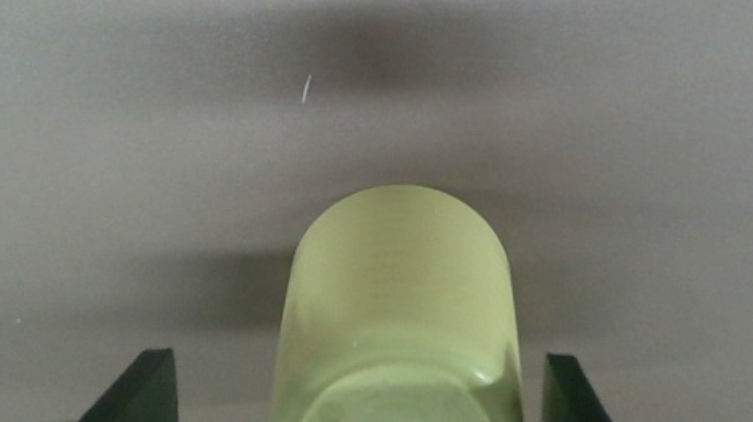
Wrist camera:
How far away does the yellow cup at <397, 413> sit from the point where this was shot? (in cm) Roughly is fine.
About 13 cm.
